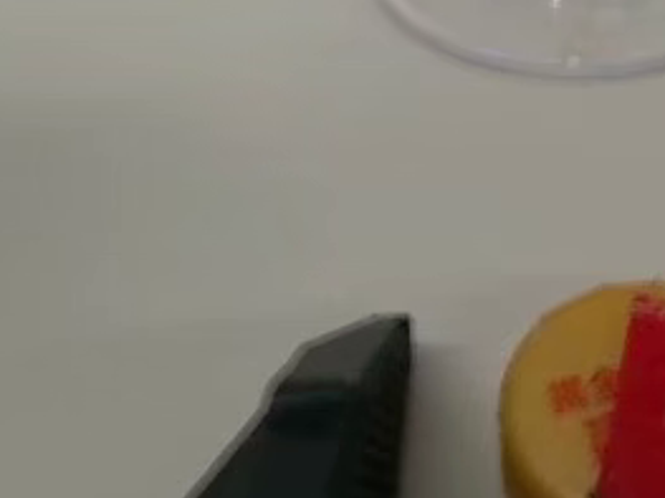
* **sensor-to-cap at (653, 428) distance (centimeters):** 8.2
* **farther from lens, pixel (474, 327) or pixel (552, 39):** pixel (552, 39)
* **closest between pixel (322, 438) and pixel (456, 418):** pixel (322, 438)
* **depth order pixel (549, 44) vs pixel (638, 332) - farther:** pixel (549, 44)
